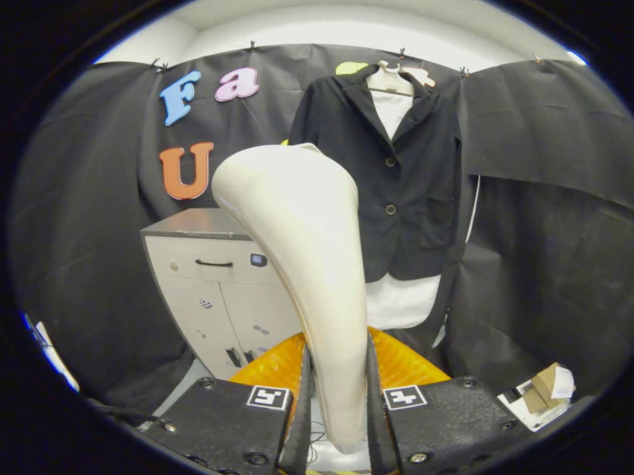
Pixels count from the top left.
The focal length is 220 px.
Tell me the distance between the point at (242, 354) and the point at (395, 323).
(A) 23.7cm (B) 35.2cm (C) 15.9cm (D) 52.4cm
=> (D)
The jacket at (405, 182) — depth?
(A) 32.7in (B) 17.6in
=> (B)
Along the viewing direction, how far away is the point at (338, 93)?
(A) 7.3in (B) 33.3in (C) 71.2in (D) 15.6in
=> (D)
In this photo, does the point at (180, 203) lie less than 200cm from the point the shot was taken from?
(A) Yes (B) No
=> (A)
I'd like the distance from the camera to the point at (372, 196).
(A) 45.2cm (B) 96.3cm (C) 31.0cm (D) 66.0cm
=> (A)
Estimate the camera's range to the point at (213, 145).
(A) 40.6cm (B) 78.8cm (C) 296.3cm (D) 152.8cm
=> (B)
